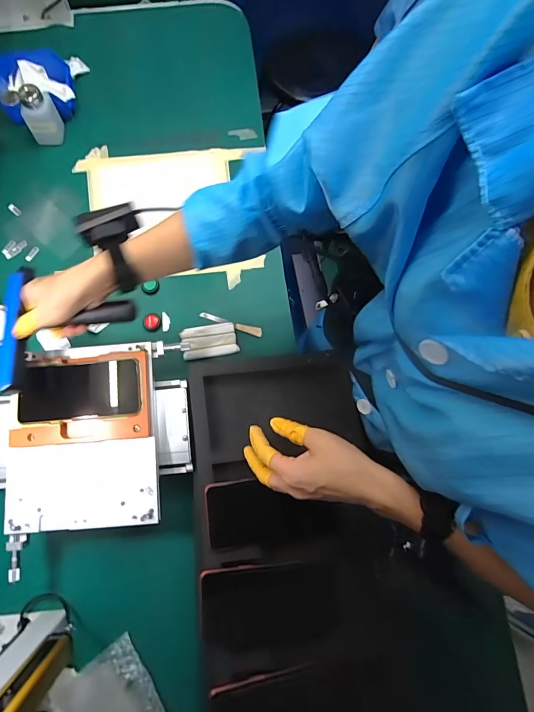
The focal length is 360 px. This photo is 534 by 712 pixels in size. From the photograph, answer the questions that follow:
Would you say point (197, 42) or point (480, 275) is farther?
point (197, 42)

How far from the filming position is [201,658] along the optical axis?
0.432 metres

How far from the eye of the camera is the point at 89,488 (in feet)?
1.473

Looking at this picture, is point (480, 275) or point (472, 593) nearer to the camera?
point (480, 275)

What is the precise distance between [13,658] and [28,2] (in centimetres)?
113.9

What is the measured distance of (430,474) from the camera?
30.1 cm

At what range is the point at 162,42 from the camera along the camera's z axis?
2.370ft

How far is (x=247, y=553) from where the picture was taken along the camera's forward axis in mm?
455

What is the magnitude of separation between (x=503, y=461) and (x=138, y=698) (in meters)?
0.562

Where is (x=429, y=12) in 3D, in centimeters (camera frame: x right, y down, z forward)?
(8.7, -19.3, 21.2)

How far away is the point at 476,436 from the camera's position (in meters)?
0.249

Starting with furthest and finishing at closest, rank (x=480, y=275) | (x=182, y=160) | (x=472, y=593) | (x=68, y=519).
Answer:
(x=182, y=160), (x=68, y=519), (x=472, y=593), (x=480, y=275)

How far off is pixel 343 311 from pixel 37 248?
54.8 cm

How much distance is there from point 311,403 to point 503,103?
37.4 centimetres

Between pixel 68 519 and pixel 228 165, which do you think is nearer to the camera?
pixel 68 519

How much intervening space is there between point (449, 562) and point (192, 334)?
1.441 feet

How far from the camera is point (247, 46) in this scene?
752 millimetres

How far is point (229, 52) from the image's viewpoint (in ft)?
2.436

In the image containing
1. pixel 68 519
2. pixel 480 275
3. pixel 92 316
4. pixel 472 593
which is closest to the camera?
pixel 480 275

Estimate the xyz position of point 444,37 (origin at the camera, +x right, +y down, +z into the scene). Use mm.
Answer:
(94, -178, 213)

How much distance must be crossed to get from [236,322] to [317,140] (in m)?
0.398

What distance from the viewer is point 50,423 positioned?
43.2 cm

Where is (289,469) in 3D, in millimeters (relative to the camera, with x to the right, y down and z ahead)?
(16, 110, 373)
